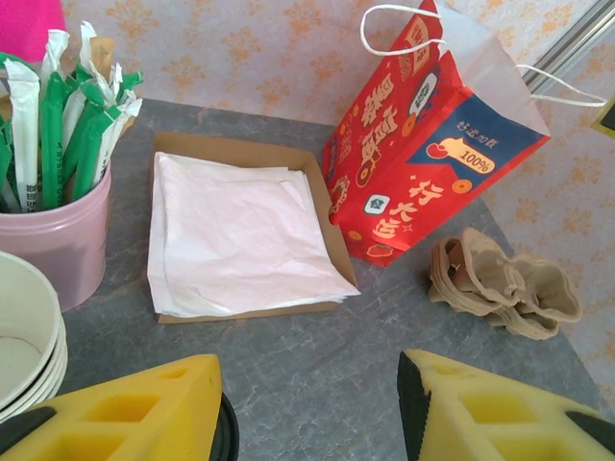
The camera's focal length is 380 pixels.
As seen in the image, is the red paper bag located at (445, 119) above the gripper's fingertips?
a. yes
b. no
a
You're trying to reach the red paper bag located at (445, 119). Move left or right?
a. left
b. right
b
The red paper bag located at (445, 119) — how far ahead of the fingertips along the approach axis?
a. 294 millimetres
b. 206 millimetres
a
